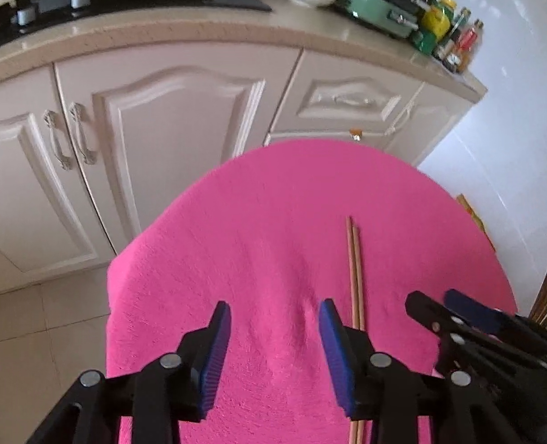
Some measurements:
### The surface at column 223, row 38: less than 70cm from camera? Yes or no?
yes

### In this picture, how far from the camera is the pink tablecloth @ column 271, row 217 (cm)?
approximately 26.3cm

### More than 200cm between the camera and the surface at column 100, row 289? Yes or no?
no

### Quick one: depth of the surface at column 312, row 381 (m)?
approximately 0.193m

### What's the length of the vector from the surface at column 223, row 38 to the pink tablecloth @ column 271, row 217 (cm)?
approximately 29.5cm

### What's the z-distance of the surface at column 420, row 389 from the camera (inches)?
approximately 2.4in

